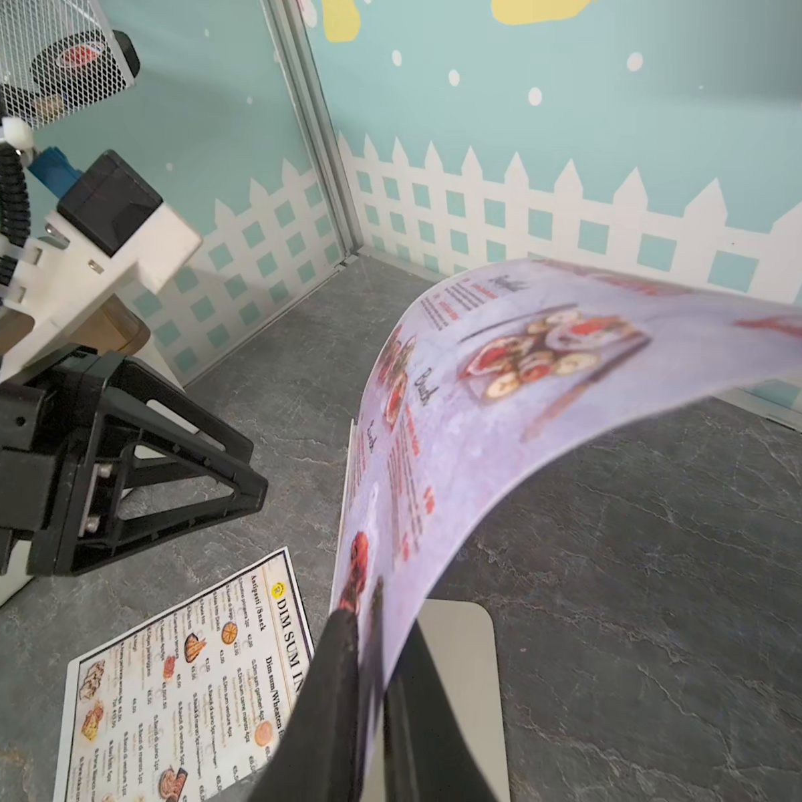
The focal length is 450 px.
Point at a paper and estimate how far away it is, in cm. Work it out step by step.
Pixel: (182, 697)
Edges: (57, 774), (309, 638)
Size in pixels = √((309 - 57)² + (774 - 638)²) = 286 px
Real size ≈ 20.9 cm
Depth = focal length × real size / size in pixels = 450 × 20.9 / 286 = 32.9 cm
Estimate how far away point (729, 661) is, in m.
0.283
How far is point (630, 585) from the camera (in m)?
0.324
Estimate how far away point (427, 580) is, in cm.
7.2
